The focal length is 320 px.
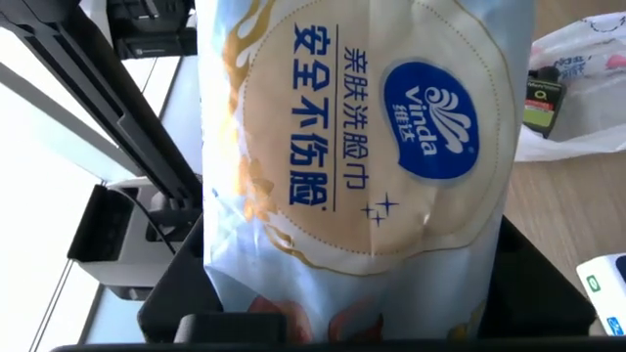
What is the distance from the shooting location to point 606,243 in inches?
15.84

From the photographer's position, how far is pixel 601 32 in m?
0.451

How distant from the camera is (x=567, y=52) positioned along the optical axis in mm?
488

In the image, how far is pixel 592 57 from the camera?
47.8cm

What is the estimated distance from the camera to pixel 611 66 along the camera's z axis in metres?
0.475

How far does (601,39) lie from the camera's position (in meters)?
0.456

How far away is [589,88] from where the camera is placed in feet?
1.647
